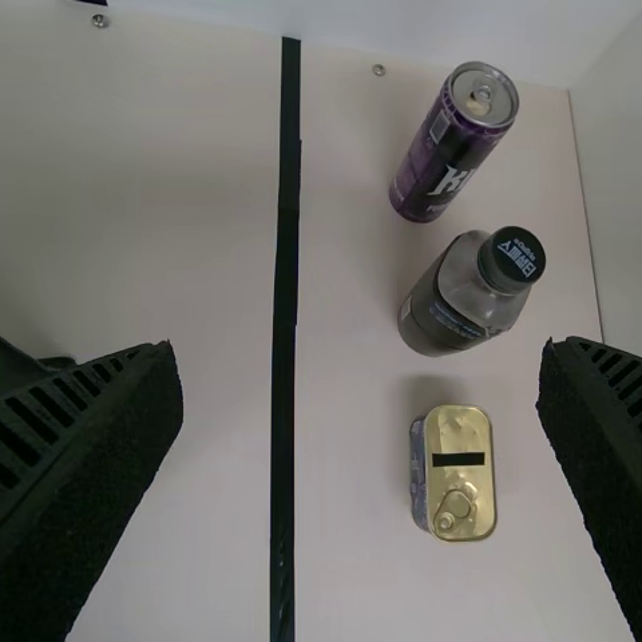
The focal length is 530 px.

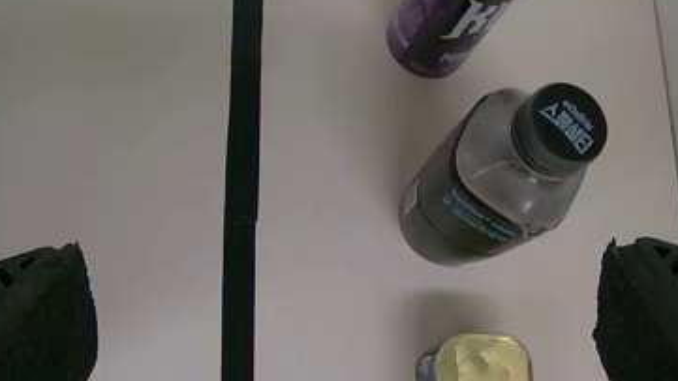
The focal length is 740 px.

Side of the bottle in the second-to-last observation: right.
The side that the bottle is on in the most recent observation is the right.
